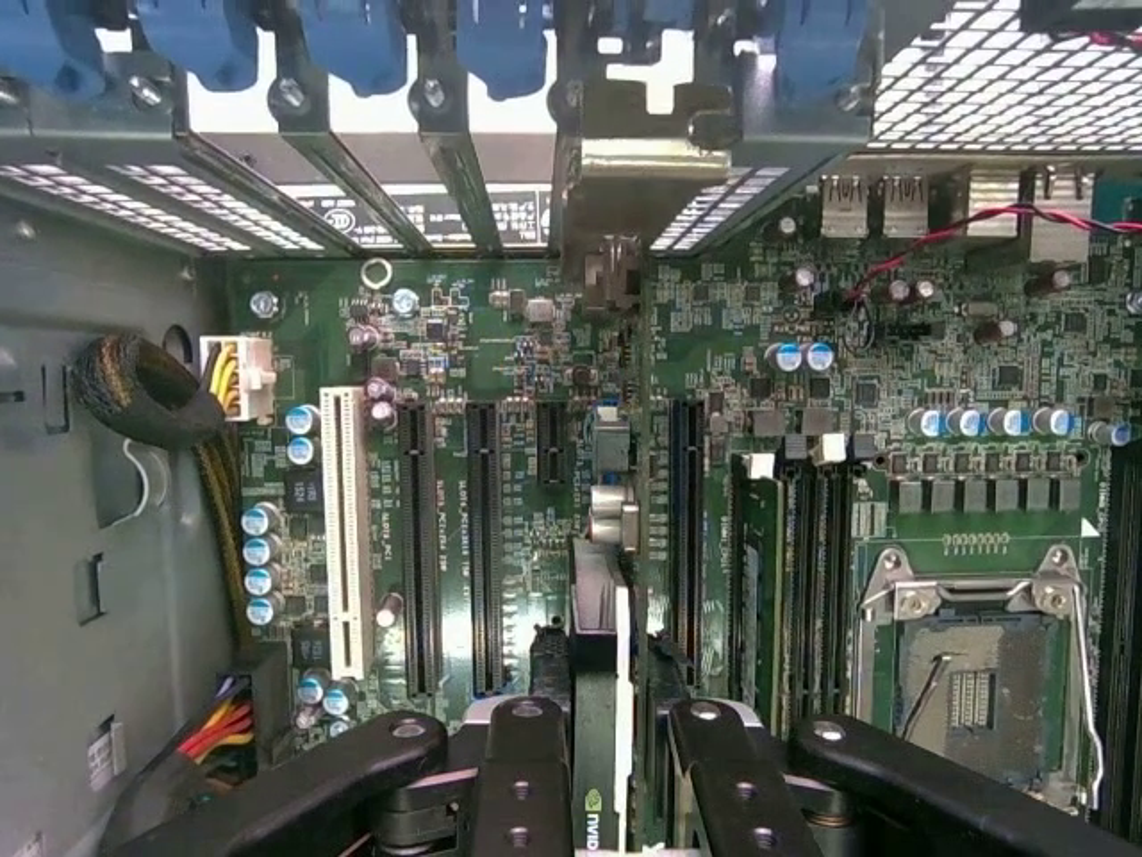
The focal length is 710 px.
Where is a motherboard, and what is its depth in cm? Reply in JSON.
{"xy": [843, 486], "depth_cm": 21.6}
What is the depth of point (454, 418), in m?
0.21
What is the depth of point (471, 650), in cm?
22.0
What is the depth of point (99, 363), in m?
0.15
